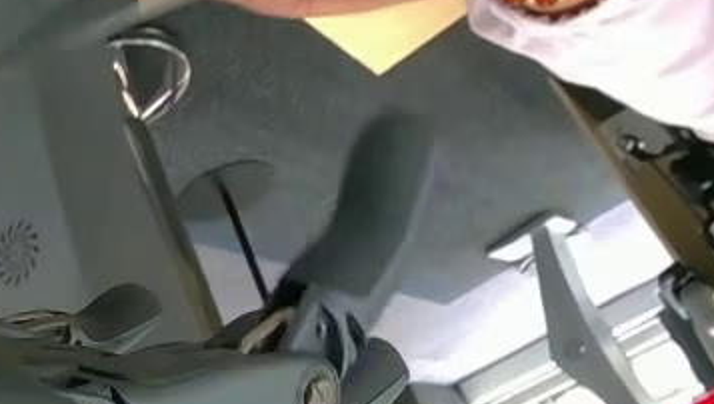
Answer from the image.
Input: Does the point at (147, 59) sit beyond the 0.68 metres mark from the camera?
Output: Yes
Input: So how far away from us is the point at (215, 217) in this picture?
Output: Roughly 2.45 metres
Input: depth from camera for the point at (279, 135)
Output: Roughly 2.22 metres
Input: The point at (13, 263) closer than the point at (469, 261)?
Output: Yes
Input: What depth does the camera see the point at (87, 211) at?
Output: Roughly 1.16 metres
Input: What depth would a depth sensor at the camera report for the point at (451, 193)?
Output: Roughly 3.03 metres
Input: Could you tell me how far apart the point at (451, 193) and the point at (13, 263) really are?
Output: Roughly 2.05 metres
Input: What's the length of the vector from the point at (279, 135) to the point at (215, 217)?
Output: Roughly 0.37 metres
